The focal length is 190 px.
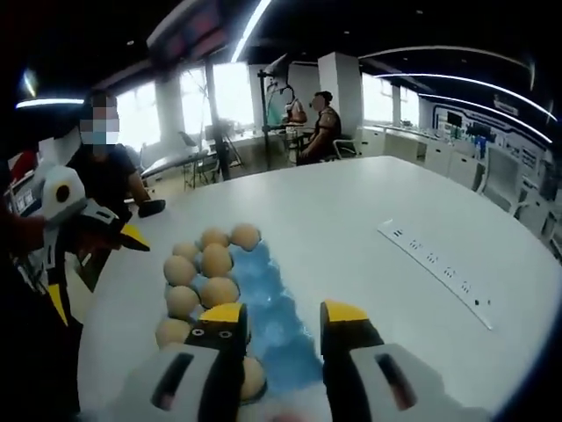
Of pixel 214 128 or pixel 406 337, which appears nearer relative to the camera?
pixel 406 337

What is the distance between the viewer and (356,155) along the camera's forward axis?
2046 mm

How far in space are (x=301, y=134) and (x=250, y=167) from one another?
1.061 metres

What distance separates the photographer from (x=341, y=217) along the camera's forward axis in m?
0.362

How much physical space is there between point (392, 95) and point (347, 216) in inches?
243.77

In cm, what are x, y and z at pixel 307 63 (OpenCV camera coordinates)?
(61.6, -384.8, 344.2)

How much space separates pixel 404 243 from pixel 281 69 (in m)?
1.724

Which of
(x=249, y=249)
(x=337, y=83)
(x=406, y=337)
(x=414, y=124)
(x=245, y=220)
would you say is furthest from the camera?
(x=414, y=124)

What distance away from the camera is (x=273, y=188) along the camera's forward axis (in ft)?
1.716

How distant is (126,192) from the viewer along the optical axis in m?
0.611

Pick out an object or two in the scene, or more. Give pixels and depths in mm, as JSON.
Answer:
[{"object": "blue tray", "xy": [268, 303], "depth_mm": 177}, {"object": "white power strip", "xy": [432, 269], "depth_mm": 209}]

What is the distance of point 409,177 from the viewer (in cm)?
56.1

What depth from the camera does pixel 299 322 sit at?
15.5 centimetres

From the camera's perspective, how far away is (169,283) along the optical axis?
187mm

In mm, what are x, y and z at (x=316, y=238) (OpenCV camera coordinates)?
(57, 37, 311)

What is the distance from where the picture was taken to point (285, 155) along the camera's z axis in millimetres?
2063

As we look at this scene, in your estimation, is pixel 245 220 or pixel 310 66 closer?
pixel 245 220
